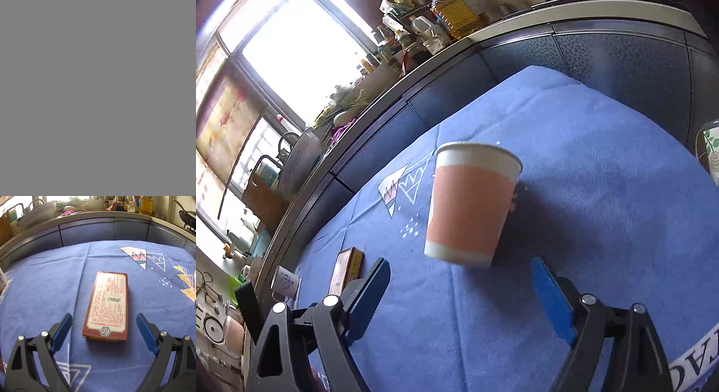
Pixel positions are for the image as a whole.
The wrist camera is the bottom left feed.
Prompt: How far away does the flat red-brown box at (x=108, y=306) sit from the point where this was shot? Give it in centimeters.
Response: That's 13.0 cm.

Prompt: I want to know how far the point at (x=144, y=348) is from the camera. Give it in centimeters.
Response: That's 10.9 cm.

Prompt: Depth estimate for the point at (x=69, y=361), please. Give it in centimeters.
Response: Approximately 10.7 cm.

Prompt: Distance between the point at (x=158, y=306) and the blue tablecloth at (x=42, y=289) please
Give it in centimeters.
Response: About 25.4 cm apart.

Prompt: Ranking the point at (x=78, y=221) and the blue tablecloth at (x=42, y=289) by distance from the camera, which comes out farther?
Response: I think the point at (x=78, y=221).

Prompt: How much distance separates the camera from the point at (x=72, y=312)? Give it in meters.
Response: That's 0.155 m.

